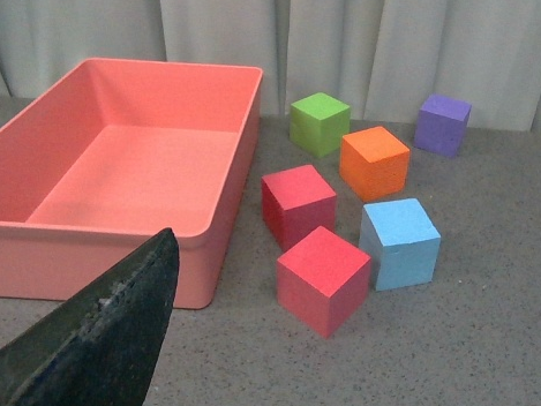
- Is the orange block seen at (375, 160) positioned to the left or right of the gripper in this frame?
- right
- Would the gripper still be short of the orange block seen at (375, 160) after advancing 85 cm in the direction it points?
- no
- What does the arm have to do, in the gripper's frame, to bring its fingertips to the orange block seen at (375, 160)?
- 4.9 cm right, 19.6 cm down and 38.1 cm forward
